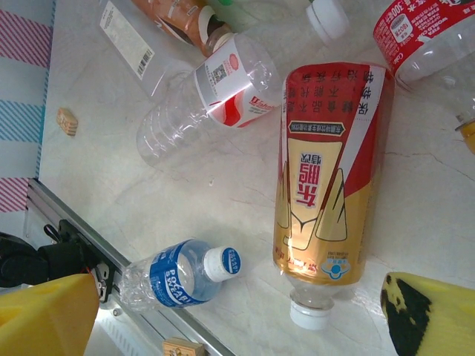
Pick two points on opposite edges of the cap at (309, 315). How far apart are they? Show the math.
Real size ≈ 2.8 cm
Edges: (290, 315), (328, 316)
Size in pixels = √((328 - 290)² + (316 - 315)²) = 38 px
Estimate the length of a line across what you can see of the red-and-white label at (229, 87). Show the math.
Real size ≈ 6.2 cm
Edges: (208, 59), (252, 119)
Size in pixels = √((252 - 208)² + (119 - 59)²) = 74 px
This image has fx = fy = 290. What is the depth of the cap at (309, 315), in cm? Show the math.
Distance from the camera = focal length × real size / size in pixels = 290 × 2.8 / 38 = 21.4 cm
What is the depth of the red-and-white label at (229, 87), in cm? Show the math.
Distance from the camera = focal length × real size / size in pixels = 290 × 6.2 / 74 = 24.3 cm
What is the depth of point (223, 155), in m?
0.314
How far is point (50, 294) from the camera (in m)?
0.076
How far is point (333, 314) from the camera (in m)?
0.242
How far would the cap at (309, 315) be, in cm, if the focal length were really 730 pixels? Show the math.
Distance from the camera = focal length × real size / size in pixels = 730 × 2.8 / 38 = 53.8 cm
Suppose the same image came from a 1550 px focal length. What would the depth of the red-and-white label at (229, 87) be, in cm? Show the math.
Distance from the camera = focal length × real size / size in pixels = 1550 × 6.2 / 74 = 129.9 cm
